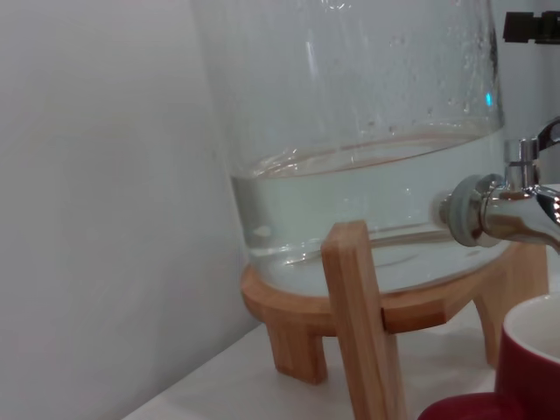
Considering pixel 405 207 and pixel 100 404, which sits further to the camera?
pixel 100 404

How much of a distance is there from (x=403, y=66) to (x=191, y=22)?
248mm

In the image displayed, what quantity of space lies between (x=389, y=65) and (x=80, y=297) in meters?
0.257

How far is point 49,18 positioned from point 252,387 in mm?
284

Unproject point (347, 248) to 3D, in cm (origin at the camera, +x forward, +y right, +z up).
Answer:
(20.3, 2.8, -1.4)

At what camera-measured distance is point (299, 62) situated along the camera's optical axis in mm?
242

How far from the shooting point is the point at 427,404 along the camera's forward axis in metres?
0.328

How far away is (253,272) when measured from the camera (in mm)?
303

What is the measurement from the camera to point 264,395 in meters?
0.374

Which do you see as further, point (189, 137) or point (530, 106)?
point (530, 106)

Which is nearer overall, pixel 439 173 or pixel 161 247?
pixel 439 173

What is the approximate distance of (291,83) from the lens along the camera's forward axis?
0.805ft

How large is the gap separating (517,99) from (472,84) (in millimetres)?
870

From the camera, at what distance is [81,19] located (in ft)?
1.174

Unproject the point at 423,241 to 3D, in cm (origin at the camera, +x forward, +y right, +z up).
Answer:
(24.7, 6.9, -1.3)

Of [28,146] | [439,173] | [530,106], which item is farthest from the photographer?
[530,106]

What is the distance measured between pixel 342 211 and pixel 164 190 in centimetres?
20.6

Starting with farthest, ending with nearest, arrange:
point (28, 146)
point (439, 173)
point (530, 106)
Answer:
point (530, 106), point (28, 146), point (439, 173)

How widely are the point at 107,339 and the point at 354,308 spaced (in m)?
0.236

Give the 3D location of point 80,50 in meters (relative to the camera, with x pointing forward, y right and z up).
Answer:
(0.357, -0.129, 0.108)

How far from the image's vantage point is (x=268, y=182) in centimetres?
25.7

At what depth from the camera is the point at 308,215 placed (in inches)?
9.91

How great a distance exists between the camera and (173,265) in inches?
16.72
